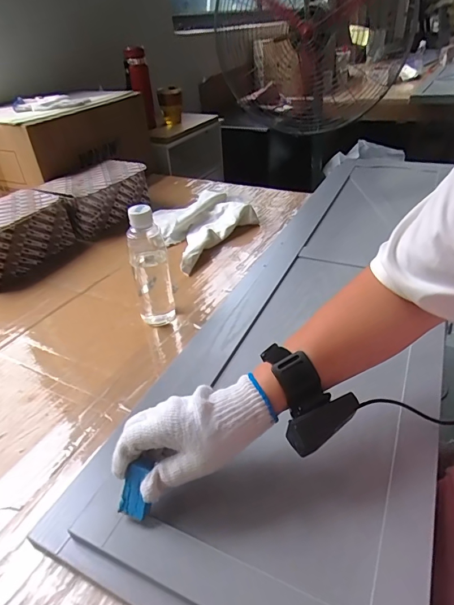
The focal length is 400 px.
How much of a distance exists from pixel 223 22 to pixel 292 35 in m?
1.206

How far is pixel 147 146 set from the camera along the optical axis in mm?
1331

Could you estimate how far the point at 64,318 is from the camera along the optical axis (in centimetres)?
69.5

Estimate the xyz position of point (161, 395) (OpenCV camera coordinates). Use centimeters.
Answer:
(-8.4, 12.0, 51.5)

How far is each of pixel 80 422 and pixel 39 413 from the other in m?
0.063

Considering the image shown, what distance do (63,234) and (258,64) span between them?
6.544 ft

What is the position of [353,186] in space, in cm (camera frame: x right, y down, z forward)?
(33.1, -30.3, 104.6)

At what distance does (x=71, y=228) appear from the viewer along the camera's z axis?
92.8 cm

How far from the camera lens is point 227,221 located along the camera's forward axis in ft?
2.997

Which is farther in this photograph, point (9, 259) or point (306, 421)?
point (9, 259)

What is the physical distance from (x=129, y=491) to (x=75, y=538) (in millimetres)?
66

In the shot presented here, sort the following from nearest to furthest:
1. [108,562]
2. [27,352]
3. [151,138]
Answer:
[108,562], [27,352], [151,138]

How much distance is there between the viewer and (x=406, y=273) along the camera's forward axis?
13.60 inches

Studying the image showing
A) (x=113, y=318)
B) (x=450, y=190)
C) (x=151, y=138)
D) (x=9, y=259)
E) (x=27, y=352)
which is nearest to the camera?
(x=450, y=190)

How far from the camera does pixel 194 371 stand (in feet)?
1.765

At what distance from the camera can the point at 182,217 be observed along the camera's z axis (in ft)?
3.039

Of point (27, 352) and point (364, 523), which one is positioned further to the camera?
point (27, 352)

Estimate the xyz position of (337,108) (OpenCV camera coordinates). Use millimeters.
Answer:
(634, -1115, 2297)

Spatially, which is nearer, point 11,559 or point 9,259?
point 11,559

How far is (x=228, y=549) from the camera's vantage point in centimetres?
34.3

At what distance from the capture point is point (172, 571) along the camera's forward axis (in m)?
0.334

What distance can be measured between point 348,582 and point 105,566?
20.5 centimetres

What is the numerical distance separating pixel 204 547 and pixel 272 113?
6.187 ft
